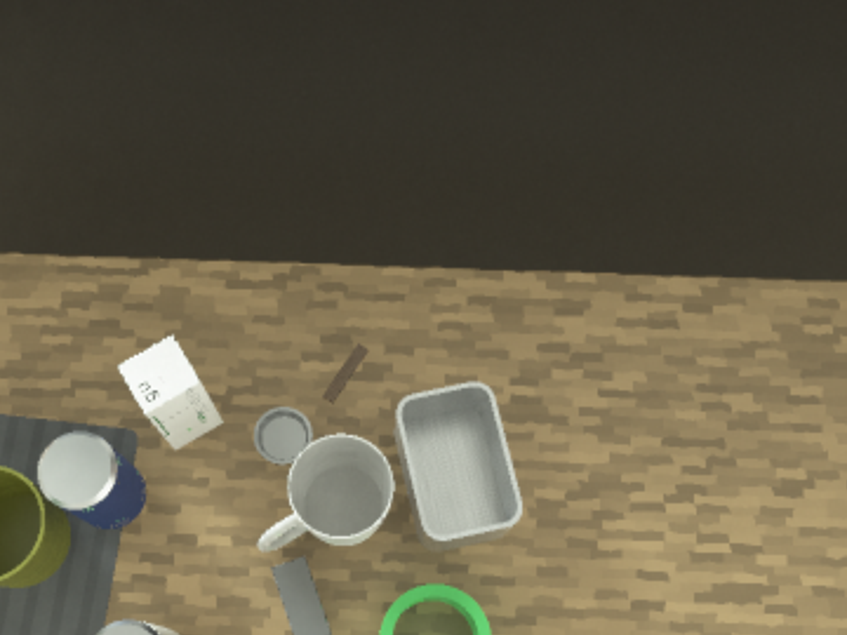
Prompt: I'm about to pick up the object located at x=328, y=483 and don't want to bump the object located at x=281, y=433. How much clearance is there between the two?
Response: 0.7 in

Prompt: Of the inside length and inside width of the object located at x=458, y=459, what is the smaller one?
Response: 3.2 in

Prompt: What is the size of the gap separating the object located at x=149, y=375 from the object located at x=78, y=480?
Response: 1.5 in

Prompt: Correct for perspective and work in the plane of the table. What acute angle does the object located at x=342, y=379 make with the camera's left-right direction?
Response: 58 degrees

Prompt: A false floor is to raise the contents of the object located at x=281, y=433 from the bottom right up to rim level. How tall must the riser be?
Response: 0.4 in

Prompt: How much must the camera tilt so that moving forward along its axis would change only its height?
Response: 21 degrees

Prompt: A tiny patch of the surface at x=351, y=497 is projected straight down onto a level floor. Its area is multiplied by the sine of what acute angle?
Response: 90 degrees

